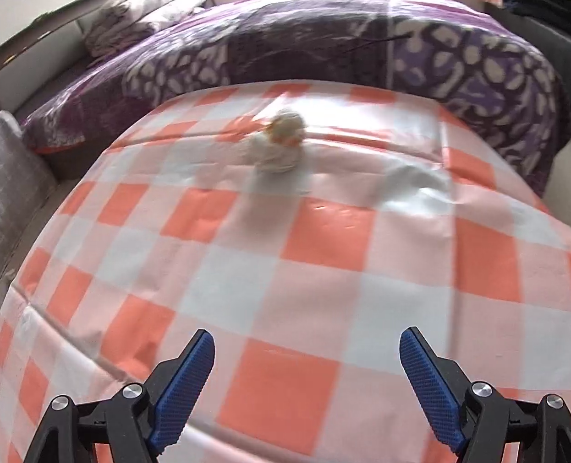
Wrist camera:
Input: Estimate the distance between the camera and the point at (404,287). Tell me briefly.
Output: 15.5 centimetres.
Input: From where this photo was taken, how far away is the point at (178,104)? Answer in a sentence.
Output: It's roughly 41.0 centimetres from the lens.
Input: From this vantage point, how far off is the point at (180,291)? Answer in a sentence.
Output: It's about 18.8 centimetres away.
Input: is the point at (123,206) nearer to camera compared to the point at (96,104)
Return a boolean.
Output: true
